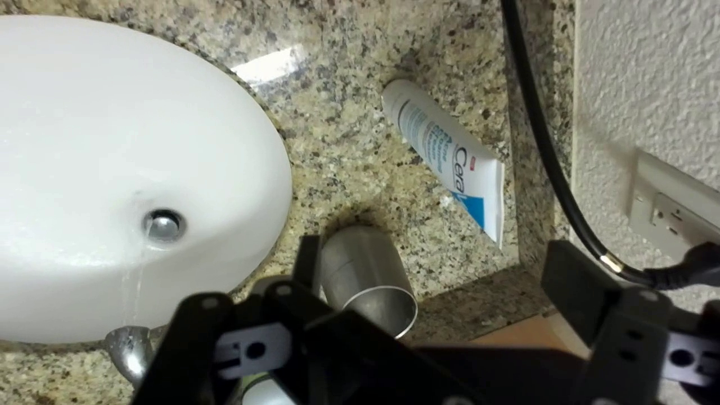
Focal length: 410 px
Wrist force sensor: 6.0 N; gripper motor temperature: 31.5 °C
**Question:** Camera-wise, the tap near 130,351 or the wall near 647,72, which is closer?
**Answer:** The wall.

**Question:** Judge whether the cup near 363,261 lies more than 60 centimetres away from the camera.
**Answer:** No.

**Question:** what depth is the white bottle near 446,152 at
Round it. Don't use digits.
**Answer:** Twenty-six centimetres.

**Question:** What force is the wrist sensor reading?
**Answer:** 6.0 N

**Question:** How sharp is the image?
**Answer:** Somewhat soft and grainy

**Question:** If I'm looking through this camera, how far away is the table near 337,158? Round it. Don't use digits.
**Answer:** Forty-one centimetres.

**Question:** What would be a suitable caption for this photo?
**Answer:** A robot gripper reaches over a speckled bathroom counter beside a white sink with running water.

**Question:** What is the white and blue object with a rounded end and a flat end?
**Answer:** A CeraVe tube

